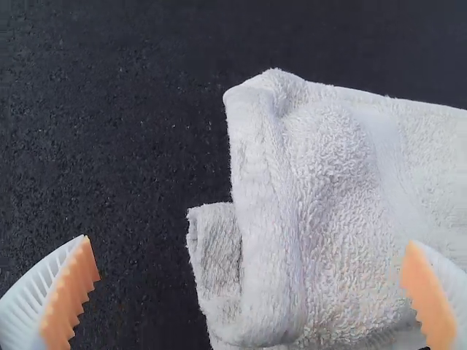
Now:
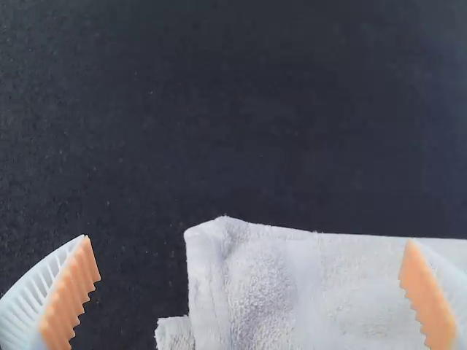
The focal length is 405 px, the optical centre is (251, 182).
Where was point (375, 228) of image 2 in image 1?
[453, 101]
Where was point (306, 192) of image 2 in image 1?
[371, 51]
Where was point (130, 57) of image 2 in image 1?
out of view
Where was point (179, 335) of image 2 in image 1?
[217, 225]
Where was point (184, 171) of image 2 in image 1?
[219, 23]
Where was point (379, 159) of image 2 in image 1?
[442, 31]
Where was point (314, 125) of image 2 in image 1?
out of view
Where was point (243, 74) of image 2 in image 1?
out of view
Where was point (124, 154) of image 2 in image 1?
[141, 9]
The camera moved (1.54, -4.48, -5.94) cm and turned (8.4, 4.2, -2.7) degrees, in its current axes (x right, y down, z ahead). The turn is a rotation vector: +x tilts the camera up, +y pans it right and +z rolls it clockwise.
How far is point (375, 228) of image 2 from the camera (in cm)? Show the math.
Same point in image 1: (453, 101)
Lens distortion: too large to triangulate
Estimated depth ≈ 27.8 cm
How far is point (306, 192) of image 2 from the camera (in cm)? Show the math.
Same point in image 1: (371, 51)
Lens distortion: too large to triangulate
Estimated depth ≈ 27.3 cm
